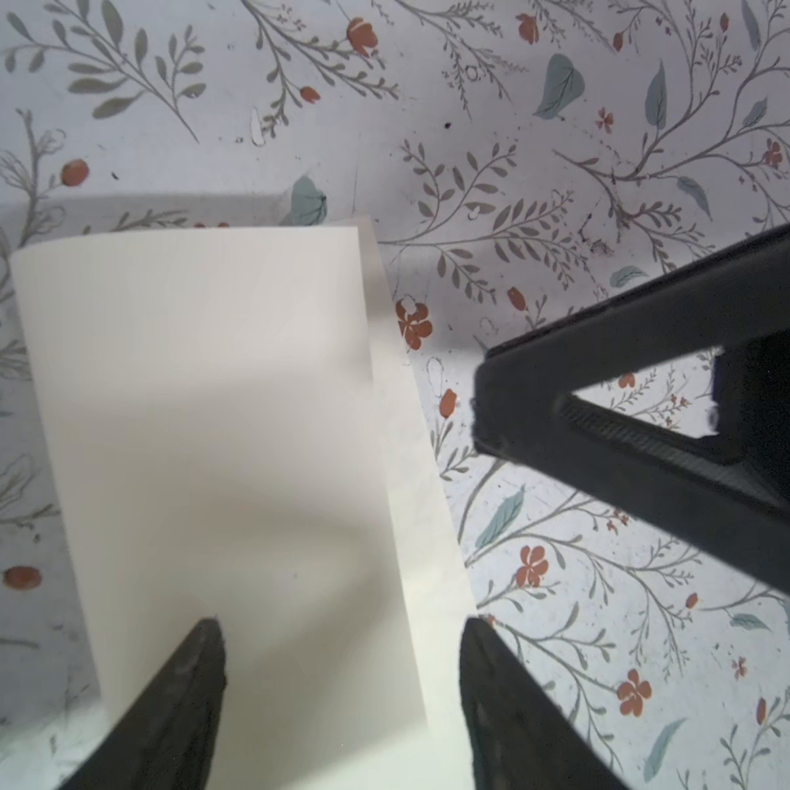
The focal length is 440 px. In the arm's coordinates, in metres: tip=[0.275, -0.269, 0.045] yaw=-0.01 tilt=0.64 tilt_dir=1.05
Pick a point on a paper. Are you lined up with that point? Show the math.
Paper: at (201, 336)
Spot straight below the gripper: (289, 583)
Error right in the image ~ -0.028 m
Error up in the image ~ 0.066 m
Image right, in the arm's axes = (cos(yaw), sin(yaw)) = (cos(-0.01), sin(-0.01)) = (1.000, -0.010)
Image up, in the arm's axes = (-sin(yaw), cos(yaw)) = (0.010, 1.000)
Move = error right * image right + error up * image up = -0.028 * (1.000, -0.010) + 0.066 * (0.010, 1.000) = (-0.027, 0.066) m
Target = tip + move = (0.275, -0.269) + (-0.027, 0.066) = (0.248, -0.203) m
Length of the move = sqrt((-0.027)**2 + 0.066**2) = 0.071 m
Lined up (within 0.02 m)? 0.071 >= 0.02, so no
